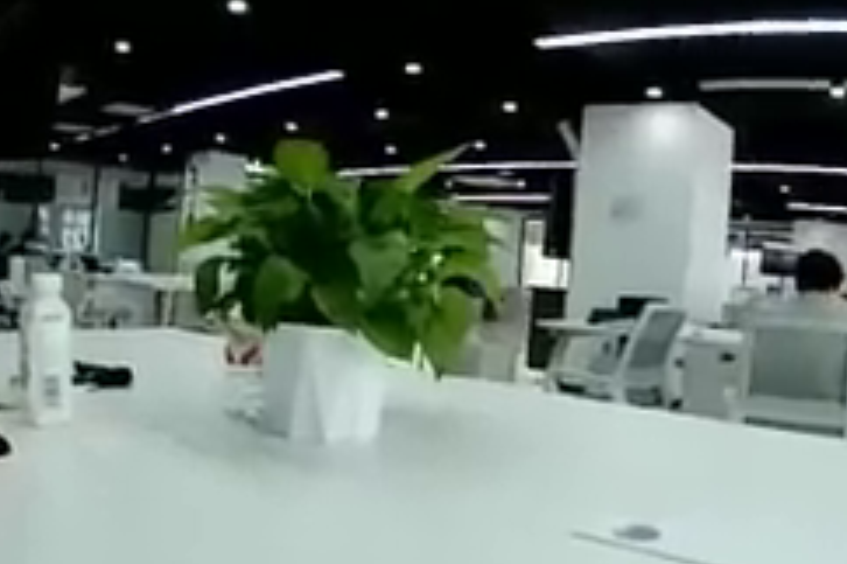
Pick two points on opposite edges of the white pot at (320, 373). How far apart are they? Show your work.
Real size ≈ 13.6 cm
Opposite edges: (264, 385), (383, 385)
Size in pixels = 383 - 264 = 119 px
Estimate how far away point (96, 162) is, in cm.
518.0
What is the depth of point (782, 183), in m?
5.598
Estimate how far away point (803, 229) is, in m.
5.548
